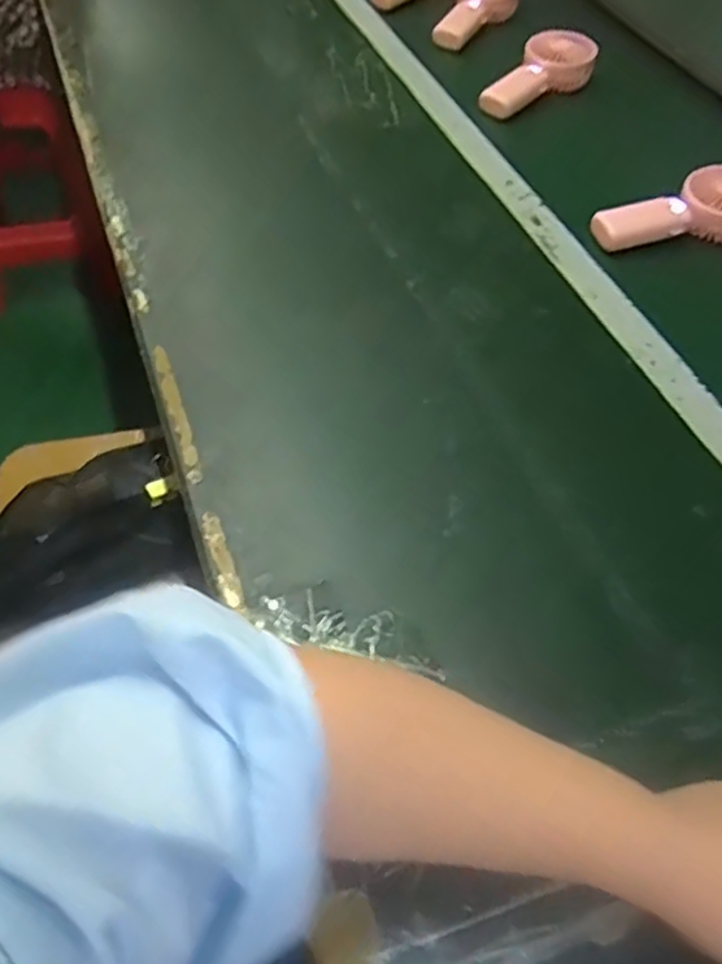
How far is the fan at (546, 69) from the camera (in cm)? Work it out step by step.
Edge pixels: (478, 99), (599, 50)
Real size: about 16.0 cm
Size in the image = sqrt((599 - 478)^2 + (99 - 50)^2) = 131 px
Focal length: about 730 px
Distance = focal length * real size / size in the image = 730 * 16.0 / 131 = 89.2 cm
